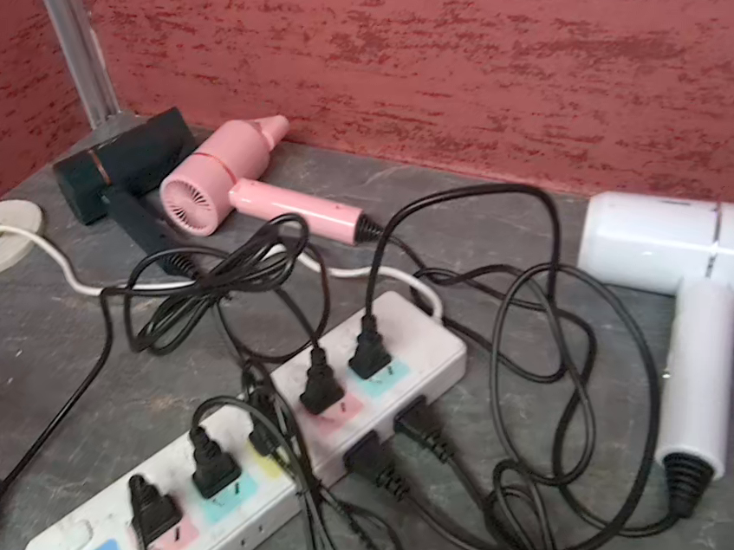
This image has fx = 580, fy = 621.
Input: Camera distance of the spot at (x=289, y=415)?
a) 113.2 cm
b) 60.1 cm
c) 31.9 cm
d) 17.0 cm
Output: c)
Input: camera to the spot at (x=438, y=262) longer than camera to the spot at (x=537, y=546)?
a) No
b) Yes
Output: b)
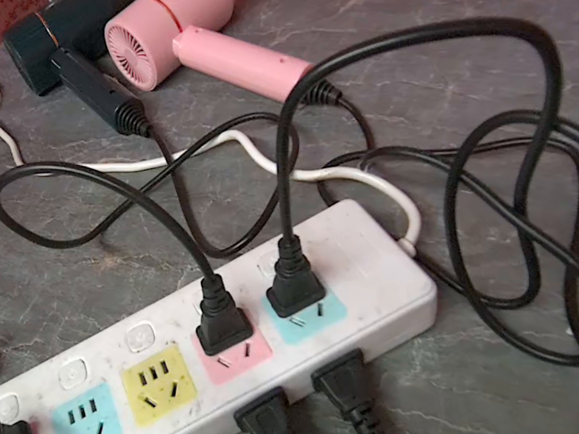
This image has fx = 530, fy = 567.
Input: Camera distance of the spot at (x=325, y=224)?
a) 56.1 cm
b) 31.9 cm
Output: b)
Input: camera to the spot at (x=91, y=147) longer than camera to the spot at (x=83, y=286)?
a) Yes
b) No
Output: a)
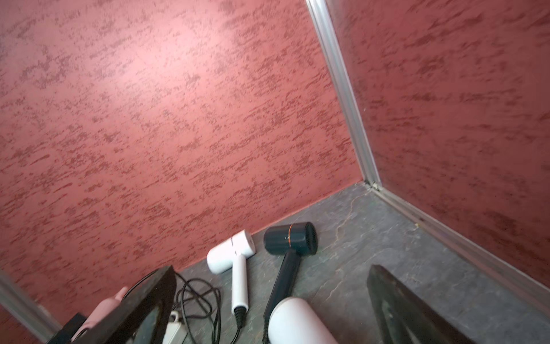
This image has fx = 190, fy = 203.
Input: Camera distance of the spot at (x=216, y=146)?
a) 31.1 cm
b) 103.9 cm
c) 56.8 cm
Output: c)
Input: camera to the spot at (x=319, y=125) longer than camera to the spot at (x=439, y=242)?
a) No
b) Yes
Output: b)
